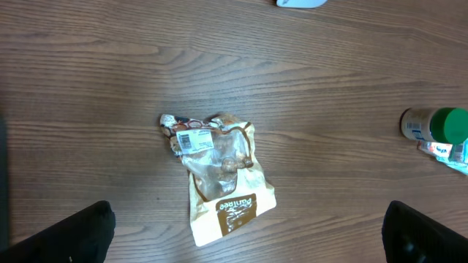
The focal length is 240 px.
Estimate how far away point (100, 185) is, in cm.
36.0
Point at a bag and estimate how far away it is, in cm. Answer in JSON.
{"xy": [218, 175], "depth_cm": 37.7}
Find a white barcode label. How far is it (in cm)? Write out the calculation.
Position in the image: (194, 140)
Opposite edges: (178, 143), (212, 138)
Size in the image = sqrt((212 - 178)**2 + (143 - 138)**2) = 34 px
Physical size ~ 4.9 cm
Distance = focal length * physical size / size in the image = 240 * 4.9 / 34 = 34.6 cm
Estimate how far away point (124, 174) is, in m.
0.367
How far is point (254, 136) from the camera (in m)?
0.413
